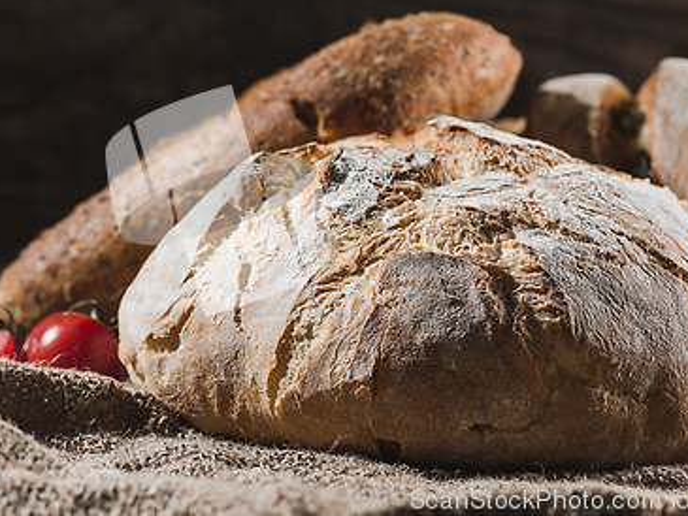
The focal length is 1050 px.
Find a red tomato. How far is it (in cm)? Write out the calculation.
Location: (74, 345)
Endpoints: (29, 336), (115, 353)
Apparent span = √((115 − 29)² + (353 − 336)²) = 88 px
True span ≈ 3.7 cm
Depth = focal length × true span ÷ apparent span = 1050 × 3.7 ÷ 88 = 44.1 cm
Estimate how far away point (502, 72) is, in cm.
54.4
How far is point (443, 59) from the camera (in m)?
0.527
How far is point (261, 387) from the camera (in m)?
0.353
